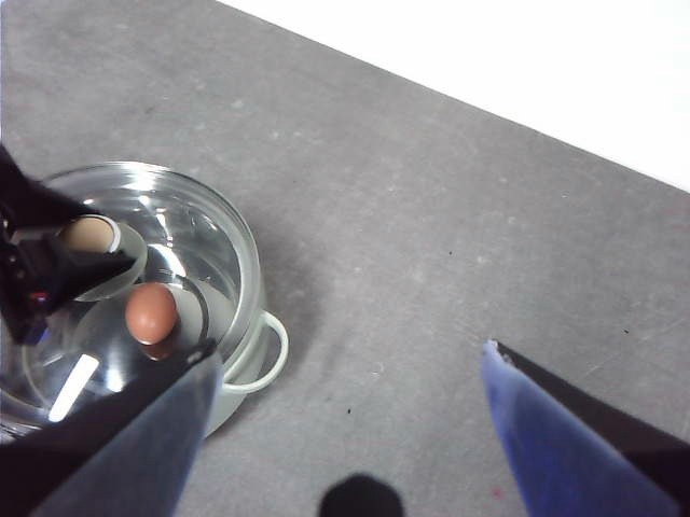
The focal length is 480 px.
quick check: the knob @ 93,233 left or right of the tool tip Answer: left
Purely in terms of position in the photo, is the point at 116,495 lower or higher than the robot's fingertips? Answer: lower
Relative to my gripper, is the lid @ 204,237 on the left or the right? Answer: left
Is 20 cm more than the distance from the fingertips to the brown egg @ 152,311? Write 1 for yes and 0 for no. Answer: 0
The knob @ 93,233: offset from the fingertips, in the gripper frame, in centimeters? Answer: left: 18.3, then down: 3.7, then forward: 21.3
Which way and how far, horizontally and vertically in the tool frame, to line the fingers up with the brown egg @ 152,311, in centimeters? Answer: left: 17.6, then down: 12.8
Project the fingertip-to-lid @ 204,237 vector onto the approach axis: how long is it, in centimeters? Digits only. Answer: 32.6
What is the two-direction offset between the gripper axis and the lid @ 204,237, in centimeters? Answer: left: 14.2, then down: 7.9
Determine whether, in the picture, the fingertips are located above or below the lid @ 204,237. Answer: below
